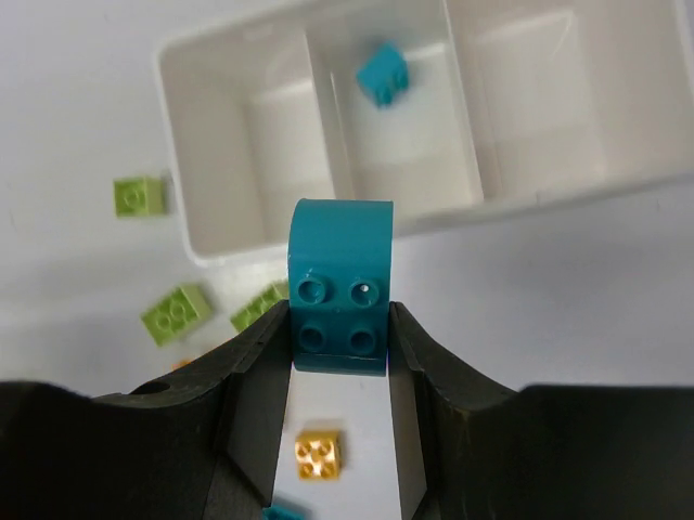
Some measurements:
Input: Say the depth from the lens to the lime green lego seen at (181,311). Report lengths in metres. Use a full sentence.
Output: The camera sees the lime green lego seen at (181,311) at a depth of 0.34 metres.
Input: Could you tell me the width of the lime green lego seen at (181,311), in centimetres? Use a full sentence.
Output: The physical width of the lime green lego seen at (181,311) comes out to 3 centimetres.
